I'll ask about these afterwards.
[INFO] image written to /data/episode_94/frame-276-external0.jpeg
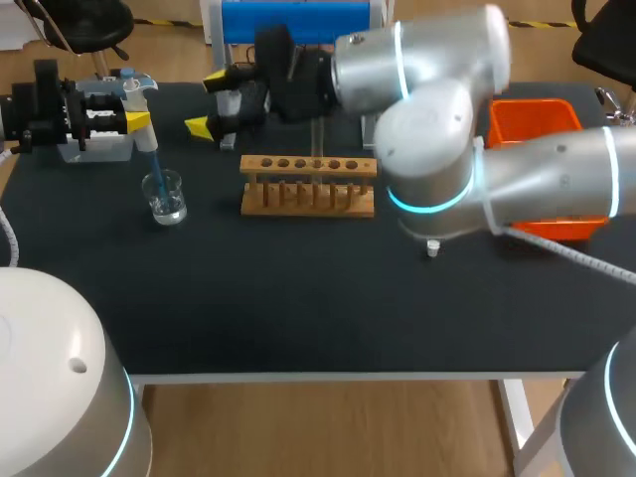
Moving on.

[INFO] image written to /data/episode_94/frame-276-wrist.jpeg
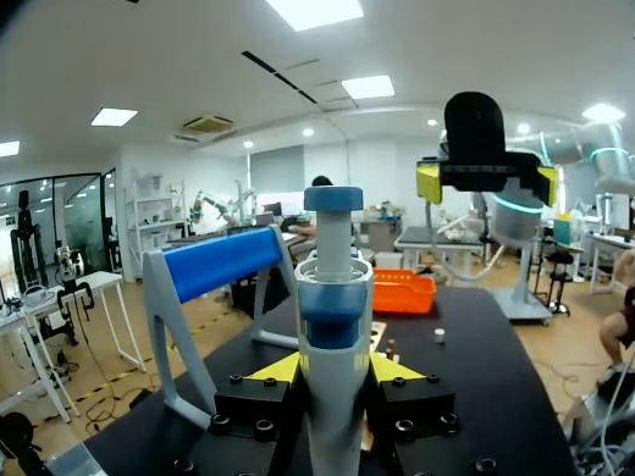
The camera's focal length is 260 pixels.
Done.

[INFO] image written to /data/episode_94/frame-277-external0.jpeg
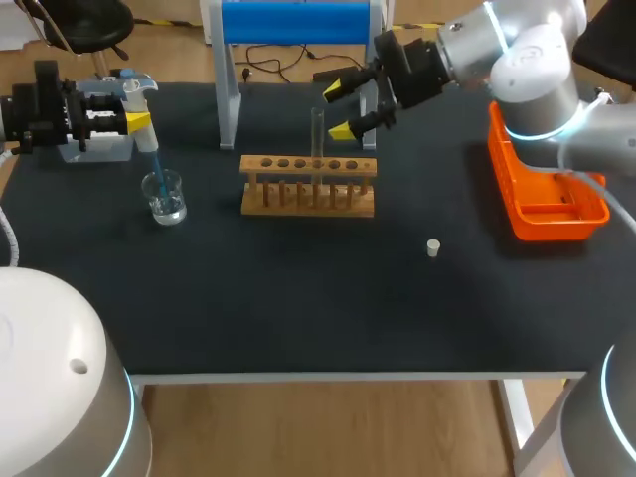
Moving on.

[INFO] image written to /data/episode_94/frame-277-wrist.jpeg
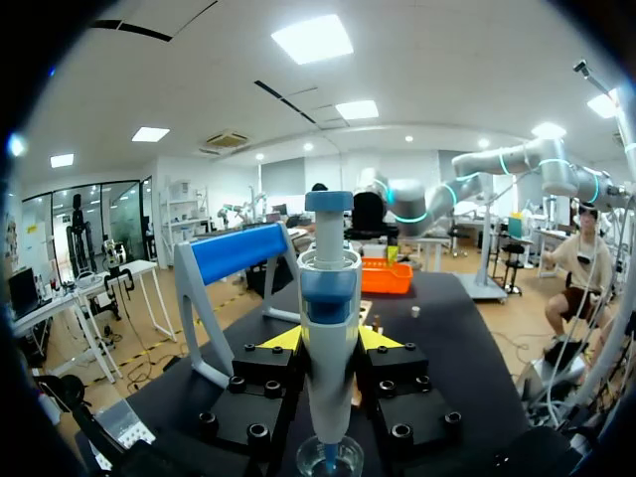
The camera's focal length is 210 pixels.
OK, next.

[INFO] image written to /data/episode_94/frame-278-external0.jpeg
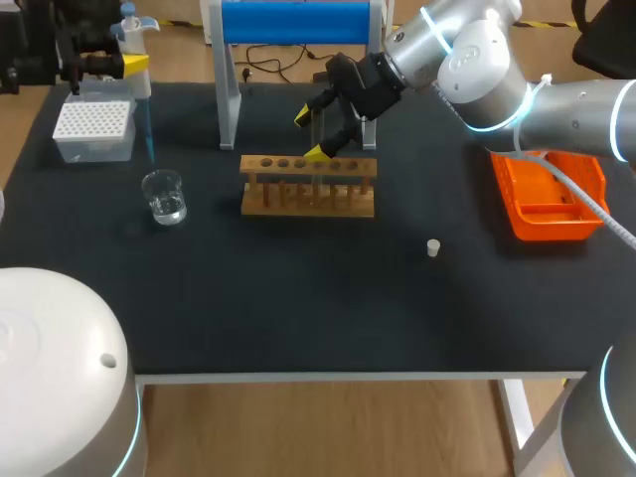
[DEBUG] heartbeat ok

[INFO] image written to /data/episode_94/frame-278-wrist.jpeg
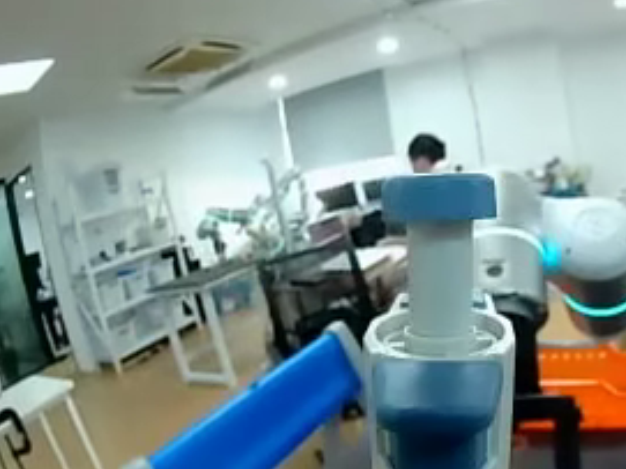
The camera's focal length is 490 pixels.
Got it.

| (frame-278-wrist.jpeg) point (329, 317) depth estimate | 2.00 metres |
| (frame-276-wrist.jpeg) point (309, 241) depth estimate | 2.94 metres |
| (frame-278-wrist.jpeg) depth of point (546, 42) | 4.74 metres |
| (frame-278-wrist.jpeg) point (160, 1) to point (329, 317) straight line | 2.40 metres |
